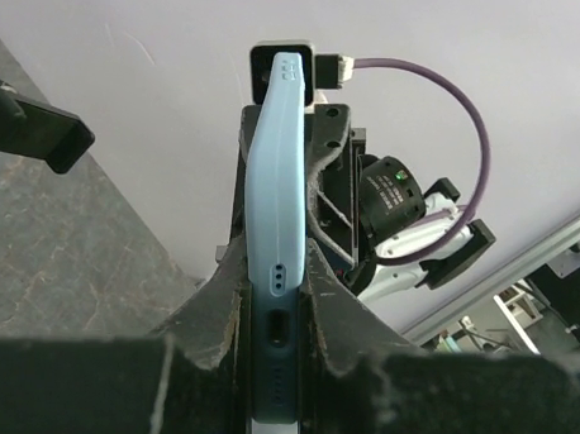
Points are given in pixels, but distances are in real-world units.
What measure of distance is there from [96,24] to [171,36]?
0.124 m

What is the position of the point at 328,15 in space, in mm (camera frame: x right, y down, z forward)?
(62, -322, 775)

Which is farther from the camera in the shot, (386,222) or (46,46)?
(46,46)

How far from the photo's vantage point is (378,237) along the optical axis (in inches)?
14.33

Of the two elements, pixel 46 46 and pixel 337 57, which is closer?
pixel 337 57

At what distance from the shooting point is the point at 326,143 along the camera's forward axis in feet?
0.882

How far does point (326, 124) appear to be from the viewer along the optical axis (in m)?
0.282

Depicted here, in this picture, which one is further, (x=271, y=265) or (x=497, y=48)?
(x=497, y=48)

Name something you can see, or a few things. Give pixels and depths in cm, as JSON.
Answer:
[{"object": "black phone stand", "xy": [12, 133], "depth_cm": 26.2}]

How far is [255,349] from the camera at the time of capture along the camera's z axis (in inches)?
4.19

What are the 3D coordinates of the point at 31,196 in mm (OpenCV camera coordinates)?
(-303, -24, 573)

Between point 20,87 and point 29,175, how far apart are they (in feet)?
0.654

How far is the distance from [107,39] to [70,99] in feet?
0.380

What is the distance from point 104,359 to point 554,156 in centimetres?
90.9

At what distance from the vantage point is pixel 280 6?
774 millimetres

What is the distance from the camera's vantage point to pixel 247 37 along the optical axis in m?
0.786

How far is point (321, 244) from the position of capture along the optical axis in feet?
0.740

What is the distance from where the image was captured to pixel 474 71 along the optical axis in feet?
2.586
